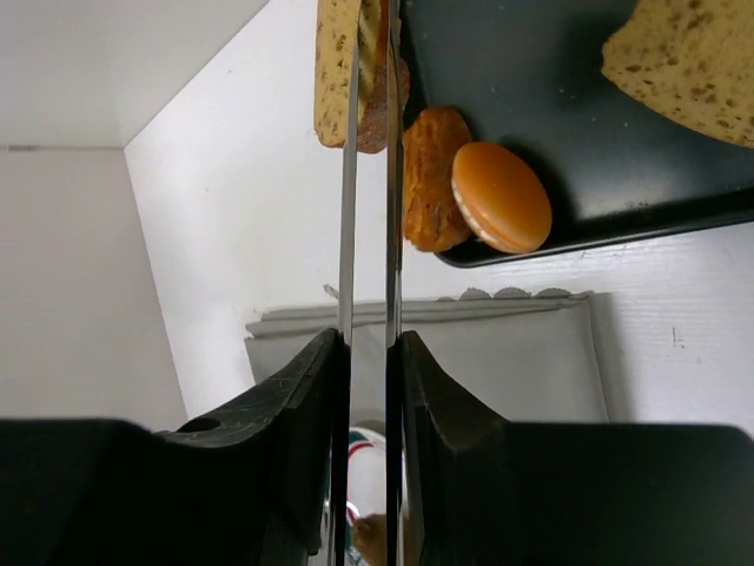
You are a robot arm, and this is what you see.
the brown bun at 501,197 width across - 5.5 centimeters.
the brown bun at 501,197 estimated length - 8.0 centimeters.
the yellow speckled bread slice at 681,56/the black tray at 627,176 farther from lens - The black tray.
